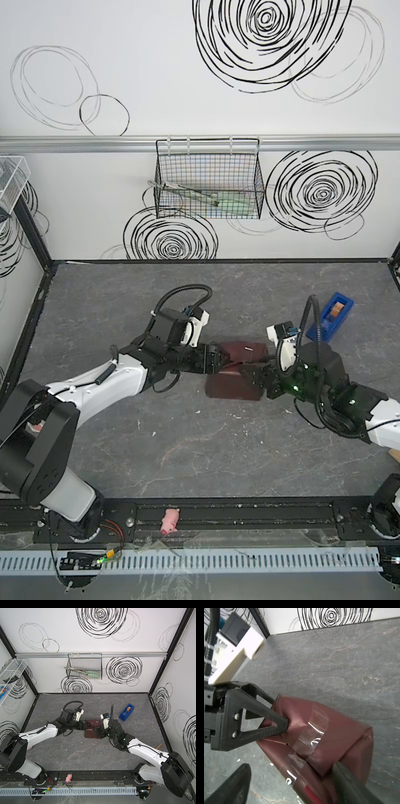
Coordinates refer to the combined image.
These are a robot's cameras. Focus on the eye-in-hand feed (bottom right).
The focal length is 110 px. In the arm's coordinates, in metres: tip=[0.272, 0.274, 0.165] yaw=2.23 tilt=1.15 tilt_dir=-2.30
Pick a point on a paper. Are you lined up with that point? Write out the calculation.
Paper: pixel (341, 737)
Where the gripper would land, going straight down: (297, 770)
Offset right in the image ≈ 0.045 m
Offset up in the image ≈ 0.026 m
Image right, in the arm's axes = (cos(yaw), sin(yaw)) = (cos(2.23), sin(2.23)) = (-0.612, 0.790)
Image up, in the arm's axes = (-sin(yaw), cos(yaw)) = (-0.790, -0.612)
Move = offset right * image right + offset up * image up = 0.045 * (-0.612, 0.790) + 0.026 * (-0.790, -0.612) = (-0.048, 0.020) m
Goal = tip + move = (0.272, 0.274) + (-0.048, 0.020) = (0.224, 0.294) m
Distance to move = sqrt((-0.048)^2 + 0.020^2) = 0.052 m
Lined up (within 0.02 m)? 0.052 >= 0.02, so no
